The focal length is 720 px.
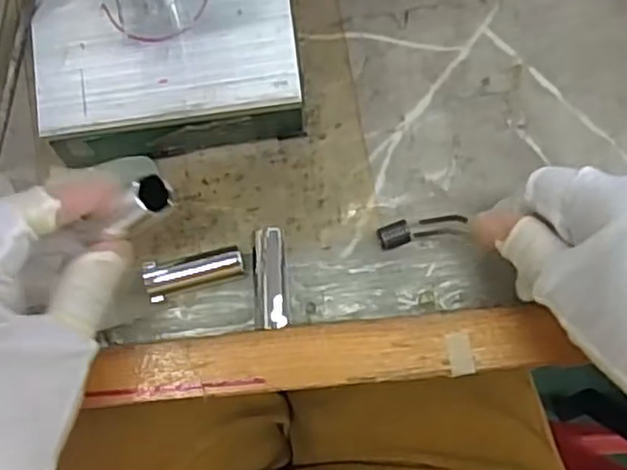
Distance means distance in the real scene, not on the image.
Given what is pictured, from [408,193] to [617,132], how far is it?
0.103 metres

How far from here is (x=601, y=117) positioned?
38.2 cm

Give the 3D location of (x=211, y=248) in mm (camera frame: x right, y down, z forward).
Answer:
(-54, 7, 360)

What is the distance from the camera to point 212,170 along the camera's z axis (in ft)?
1.205

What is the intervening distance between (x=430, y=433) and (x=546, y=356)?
0.363 ft

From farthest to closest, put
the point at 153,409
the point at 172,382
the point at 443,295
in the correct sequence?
the point at 153,409 → the point at 443,295 → the point at 172,382

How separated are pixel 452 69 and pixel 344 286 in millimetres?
123

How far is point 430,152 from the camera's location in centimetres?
37.5

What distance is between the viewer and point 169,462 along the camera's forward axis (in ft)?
1.326

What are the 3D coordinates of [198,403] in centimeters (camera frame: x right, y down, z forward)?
(-7.0, 10.1, 41.7)

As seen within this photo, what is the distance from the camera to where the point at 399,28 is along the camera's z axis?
0.385m

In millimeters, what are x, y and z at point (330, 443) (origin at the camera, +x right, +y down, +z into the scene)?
(8, 128, 438)

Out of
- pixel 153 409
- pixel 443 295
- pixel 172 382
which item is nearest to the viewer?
pixel 172 382

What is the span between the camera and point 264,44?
326mm

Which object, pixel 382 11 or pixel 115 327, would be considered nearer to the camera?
pixel 115 327

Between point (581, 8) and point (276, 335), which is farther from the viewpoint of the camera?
point (581, 8)

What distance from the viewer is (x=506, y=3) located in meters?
0.389

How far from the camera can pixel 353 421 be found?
440 mm

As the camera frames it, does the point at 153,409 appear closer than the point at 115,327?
No

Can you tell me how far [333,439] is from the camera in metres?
0.439

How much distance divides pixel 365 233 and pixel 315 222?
25mm

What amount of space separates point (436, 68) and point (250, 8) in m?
0.106

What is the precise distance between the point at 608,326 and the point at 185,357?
0.173m
